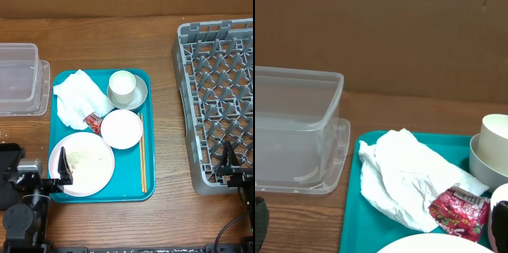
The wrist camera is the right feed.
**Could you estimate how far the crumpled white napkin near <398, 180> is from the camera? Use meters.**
0.306 meters

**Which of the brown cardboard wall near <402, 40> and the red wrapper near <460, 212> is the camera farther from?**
the brown cardboard wall

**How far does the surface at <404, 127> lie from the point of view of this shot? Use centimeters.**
47.4 centimeters

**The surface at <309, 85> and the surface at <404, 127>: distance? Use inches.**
7.8 inches

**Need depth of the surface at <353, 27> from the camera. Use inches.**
21.0 inches

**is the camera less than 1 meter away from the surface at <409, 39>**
yes

